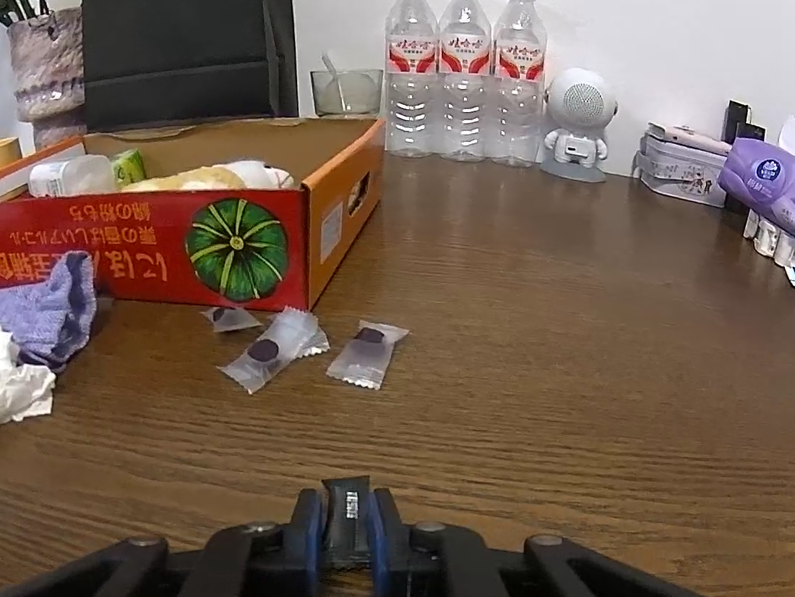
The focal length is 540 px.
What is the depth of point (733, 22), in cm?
43.7
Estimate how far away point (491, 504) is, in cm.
18.2
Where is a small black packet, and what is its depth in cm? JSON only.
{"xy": [344, 537], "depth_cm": 14.0}
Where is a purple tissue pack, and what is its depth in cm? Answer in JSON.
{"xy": [782, 187], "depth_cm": 35.1}
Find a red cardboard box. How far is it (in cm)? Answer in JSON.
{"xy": [268, 250], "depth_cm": 27.0}
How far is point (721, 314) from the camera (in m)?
0.296
